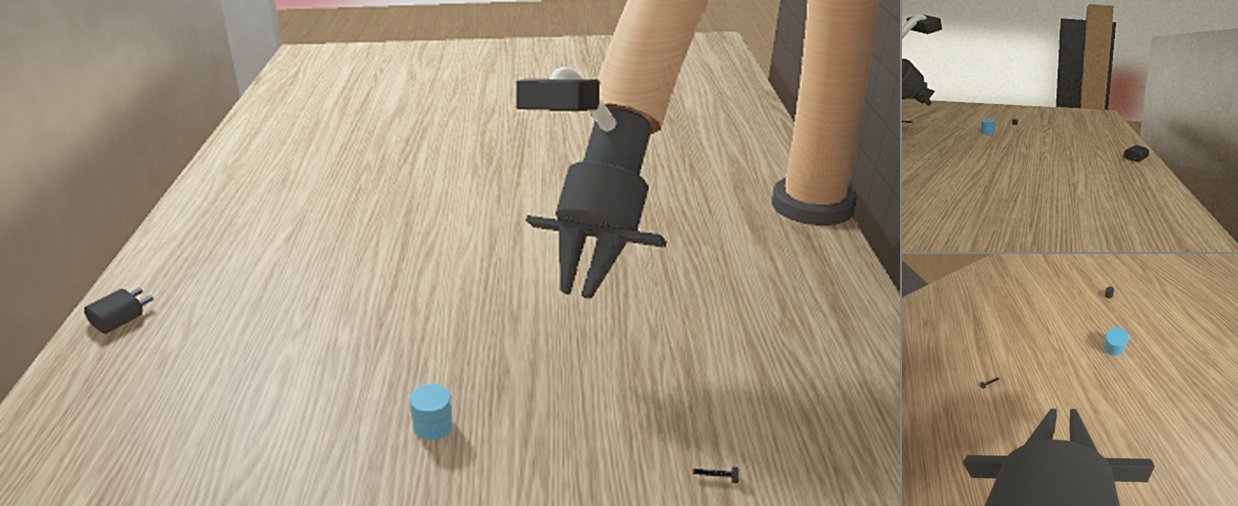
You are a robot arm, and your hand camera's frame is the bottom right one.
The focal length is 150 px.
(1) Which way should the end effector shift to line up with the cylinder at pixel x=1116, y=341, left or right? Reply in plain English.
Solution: Right, no doubt.
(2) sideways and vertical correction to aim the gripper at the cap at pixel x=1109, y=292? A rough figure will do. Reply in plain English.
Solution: The move is 78 millimetres to the right and 114 millimetres up.
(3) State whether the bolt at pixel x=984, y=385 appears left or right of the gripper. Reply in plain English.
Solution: Going by the photo, left.
